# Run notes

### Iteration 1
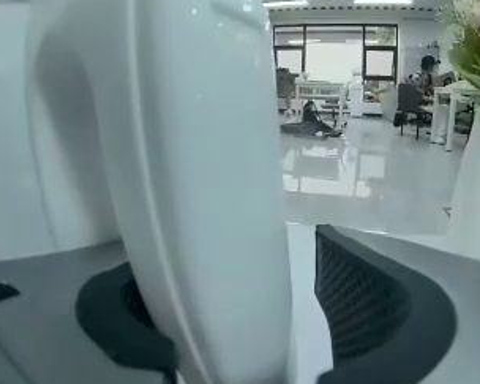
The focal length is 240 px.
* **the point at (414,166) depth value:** 6.4 feet
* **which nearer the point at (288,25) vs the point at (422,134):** The point at (422,134)

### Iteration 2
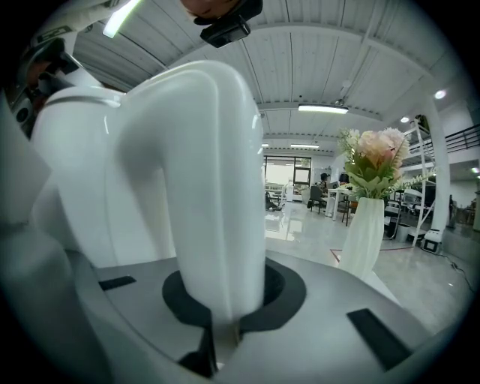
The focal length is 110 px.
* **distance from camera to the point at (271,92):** 6.6 feet
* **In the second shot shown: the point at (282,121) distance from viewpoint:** 10.0 feet

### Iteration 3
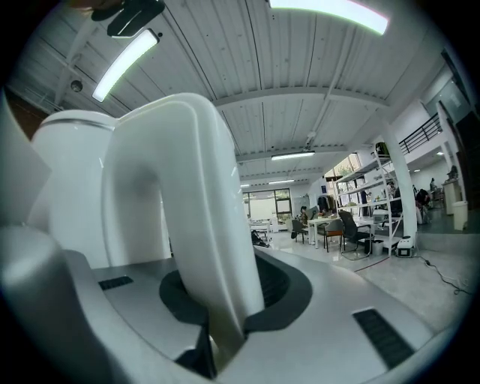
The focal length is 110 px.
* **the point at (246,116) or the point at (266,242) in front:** The point at (246,116)
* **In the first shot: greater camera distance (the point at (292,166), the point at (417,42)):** The point at (417,42)
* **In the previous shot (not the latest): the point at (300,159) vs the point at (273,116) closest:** The point at (273,116)
